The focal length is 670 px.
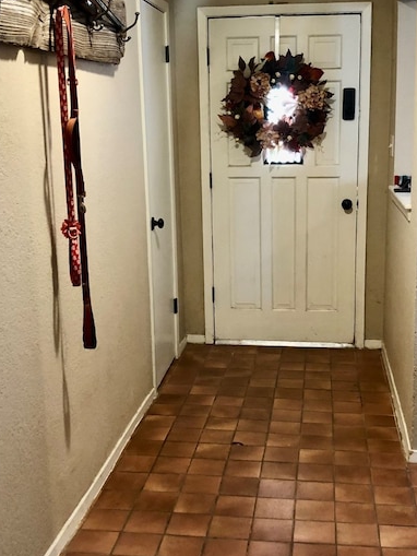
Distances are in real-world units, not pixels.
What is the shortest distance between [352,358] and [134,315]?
60.9 inches

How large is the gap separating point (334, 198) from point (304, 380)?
3.76 ft

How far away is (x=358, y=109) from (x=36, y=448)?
2.79 metres

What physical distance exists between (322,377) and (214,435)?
0.91 metres

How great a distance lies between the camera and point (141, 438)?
313 centimetres

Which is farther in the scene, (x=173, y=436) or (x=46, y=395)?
(x=173, y=436)

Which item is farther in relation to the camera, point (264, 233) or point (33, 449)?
point (264, 233)

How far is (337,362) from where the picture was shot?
402cm

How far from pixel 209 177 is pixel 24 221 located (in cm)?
230

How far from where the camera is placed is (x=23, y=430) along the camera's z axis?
203cm

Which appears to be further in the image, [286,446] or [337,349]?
[337,349]

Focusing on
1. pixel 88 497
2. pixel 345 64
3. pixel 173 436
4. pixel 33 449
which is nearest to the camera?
pixel 33 449

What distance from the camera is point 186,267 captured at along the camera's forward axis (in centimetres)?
432

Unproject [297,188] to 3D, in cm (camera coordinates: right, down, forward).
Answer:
(55, -56, 410)

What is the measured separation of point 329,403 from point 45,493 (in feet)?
5.59

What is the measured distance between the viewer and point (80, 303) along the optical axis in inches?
97.0

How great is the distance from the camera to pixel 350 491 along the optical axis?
265 cm

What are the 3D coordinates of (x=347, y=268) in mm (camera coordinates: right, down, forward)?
(877, -63, 4175)

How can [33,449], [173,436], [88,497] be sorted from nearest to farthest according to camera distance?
1. [33,449]
2. [88,497]
3. [173,436]

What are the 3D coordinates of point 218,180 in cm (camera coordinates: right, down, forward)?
(7, -61, 417)

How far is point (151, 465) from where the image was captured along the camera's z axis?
2893 millimetres

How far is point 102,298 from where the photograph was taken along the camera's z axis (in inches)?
107

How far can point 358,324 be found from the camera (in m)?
4.23
